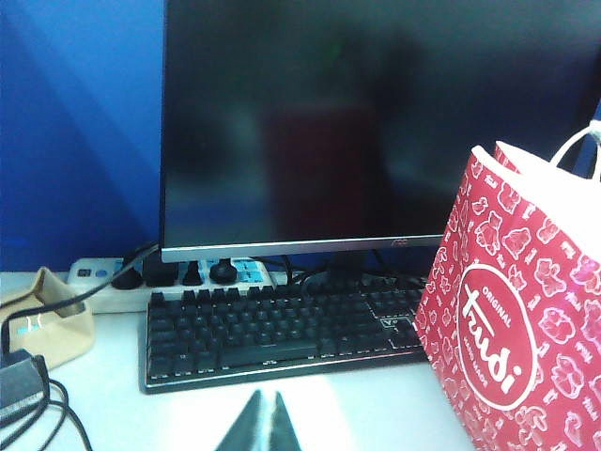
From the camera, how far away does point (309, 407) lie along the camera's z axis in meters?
0.469

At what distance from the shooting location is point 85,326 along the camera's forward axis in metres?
0.493

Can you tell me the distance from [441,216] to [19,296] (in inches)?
22.00

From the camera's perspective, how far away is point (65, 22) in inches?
20.24

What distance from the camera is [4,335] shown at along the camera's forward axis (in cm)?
40.7

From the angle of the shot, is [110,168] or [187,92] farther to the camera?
[110,168]

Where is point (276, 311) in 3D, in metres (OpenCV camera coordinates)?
(-0.042, 0.110, 0.553)

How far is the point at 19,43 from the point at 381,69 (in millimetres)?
431

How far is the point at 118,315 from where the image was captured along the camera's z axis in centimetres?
56.5

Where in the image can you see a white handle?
(575, 145)

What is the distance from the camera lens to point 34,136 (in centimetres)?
55.6

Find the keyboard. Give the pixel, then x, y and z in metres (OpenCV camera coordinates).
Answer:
(283,329), at (-0.031, 0.127, 0.527)

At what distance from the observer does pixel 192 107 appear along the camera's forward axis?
15.91 inches

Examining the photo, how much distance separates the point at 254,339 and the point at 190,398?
0.307 feet

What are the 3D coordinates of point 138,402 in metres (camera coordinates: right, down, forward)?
(-0.175, 0.181, 0.442)

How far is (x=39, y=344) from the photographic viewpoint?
0.460 m

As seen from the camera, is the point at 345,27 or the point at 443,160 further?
the point at 443,160

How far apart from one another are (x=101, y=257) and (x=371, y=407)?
0.447m
